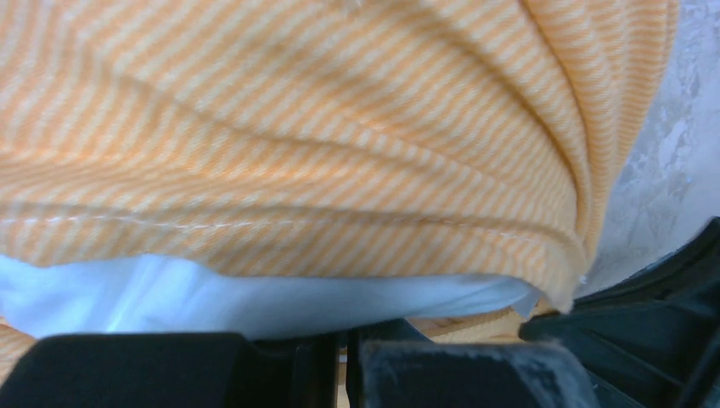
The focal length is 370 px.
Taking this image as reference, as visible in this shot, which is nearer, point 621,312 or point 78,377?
point 78,377

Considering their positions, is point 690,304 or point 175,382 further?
point 690,304

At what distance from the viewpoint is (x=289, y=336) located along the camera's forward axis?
7.2 centimetres

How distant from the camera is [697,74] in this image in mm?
356

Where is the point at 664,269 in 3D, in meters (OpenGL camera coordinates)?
(0.160, -0.033, -0.193)

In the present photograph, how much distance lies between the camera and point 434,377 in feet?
0.10

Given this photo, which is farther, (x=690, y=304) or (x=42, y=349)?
(x=690, y=304)

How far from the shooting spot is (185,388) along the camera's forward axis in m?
0.03

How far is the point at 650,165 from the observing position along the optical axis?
35.2 centimetres

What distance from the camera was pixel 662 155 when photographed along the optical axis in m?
0.35

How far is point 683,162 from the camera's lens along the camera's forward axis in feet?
1.18

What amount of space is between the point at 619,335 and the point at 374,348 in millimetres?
224

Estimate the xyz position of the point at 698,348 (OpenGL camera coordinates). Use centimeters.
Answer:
(15.8, -6.7, -17.2)

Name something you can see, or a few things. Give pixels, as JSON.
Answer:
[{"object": "pillow", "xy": [255, 297]}]

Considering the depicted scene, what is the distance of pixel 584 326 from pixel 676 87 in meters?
0.29

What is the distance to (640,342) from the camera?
192mm
